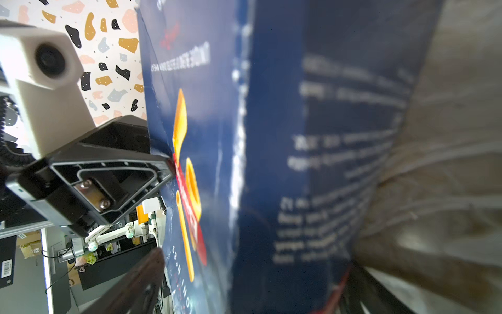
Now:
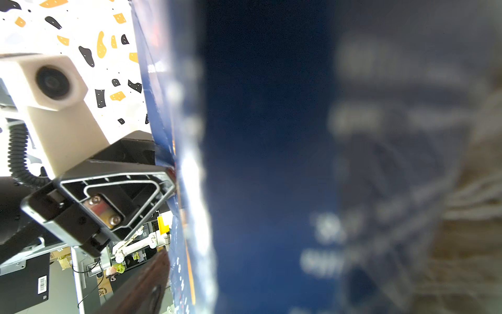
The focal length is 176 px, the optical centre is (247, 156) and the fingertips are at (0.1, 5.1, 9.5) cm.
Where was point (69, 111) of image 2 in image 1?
[61, 91]
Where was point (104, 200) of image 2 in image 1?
[95, 184]
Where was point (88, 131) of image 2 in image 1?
[77, 113]
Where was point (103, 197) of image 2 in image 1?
[95, 181]
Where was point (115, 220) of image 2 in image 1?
[105, 204]
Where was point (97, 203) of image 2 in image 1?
[87, 186]
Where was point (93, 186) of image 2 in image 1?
[87, 170]
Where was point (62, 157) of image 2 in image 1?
[48, 137]
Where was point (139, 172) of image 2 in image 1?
[138, 160]
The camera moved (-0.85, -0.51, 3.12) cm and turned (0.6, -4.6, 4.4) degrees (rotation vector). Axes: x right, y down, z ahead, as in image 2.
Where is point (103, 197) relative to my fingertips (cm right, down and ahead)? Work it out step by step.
Match in image 1: (95, 181)
Lens distortion: small
With the camera's turn undone = (95, 181) rotated by (-0.6, 4.6, -4.4) degrees = (120, 192)
Disparity in x = 120 - 103 = 17 px
Pixels from centre = 120 - 247 = -127 px
Depth = (focal length * move right - pixels from centre * move ahead) / disparity = (176 * (-0.85) - (-127) * 3.12) / 17 = (-149.6 - (-396.24)) / 17 = 246.64 / 17 = 14.5 cm
Right of the camera ≈ -11.8 cm
Down from the camera ≈ 3.2 cm
Offset = (right, down, depth) - fingertips = (-11.8, 3.2, 14.5) - (0.1, 5.1, 9.5) = (-11.9, -1.9, 5.0) cm
If I closed now, would that point be between the fingertips? no
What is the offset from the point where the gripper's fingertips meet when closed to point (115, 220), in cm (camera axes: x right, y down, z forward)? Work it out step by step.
Match in image 1: (105, 204)
Lens distortion: small, but non-square pixels can throw off triangulation
Estimated depth ≈ 14.3 cm
Right of the camera ≈ -10.7 cm
Down from the camera ≈ 4.9 cm
Offset = (right, down, depth) - fingertips = (-10.7, 4.9, 14.3) - (0.1, 5.1, 9.5) = (-10.8, -0.2, 4.8) cm
If I closed now, would that point be between the fingertips? no
